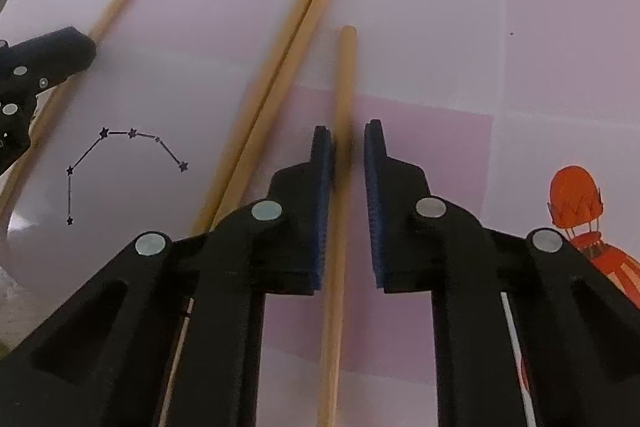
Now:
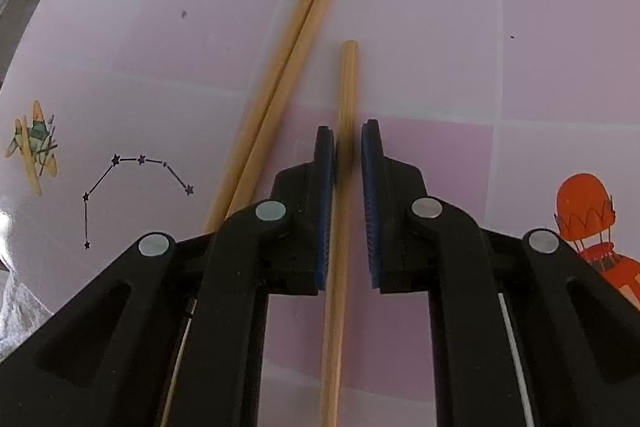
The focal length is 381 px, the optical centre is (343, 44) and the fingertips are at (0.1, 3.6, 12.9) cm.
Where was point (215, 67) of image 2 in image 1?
[215, 42]
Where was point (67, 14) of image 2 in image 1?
out of view
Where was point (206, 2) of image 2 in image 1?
out of view
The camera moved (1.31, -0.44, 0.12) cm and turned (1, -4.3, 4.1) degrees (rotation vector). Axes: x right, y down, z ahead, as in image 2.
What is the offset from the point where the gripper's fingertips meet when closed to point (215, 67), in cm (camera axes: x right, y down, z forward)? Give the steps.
In image 1: (215, 42)
Lens distortion: small
Corrected for the turn = (215, 42) rotated by (-1, 4.3, -4.1) degrees = (246, 57)
Parallax in x = 246 - 215 = 31 px
Pixels from centre = 246 - 343 = -97 px
Depth = (focal length · move right - pixels from centre · move ahead) / parallax = (381 · 1.31 - (-97) · 0.12) / 31 = (499.11 - (-11.64)) / 31 = 510.75 / 31 = 16.5 cm
Right of the camera ≈ -5.7 cm
Down from the camera ≈ 1.0 cm
From the fingertips = (right, down, depth) - fingertips = (-5.7, 1.0, 16.5) - (0.1, 3.6, 12.9) = (-5.8, -2.6, 3.6) cm
Between the fingers? no
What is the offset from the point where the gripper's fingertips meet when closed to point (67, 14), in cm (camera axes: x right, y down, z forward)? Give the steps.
In image 1: out of view, so can't triangulate
Depth by eye ≈ 22.7 cm
Right of the camera ≈ -20.4 cm
Down from the camera ≈ -2.2 cm
From the fingertips = (right, down, depth) - fingertips = (-20.4, -2.2, 22.7) - (0.1, 3.6, 12.9) = (-20.5, -5.8, 9.8) cm
Between the fingers? no
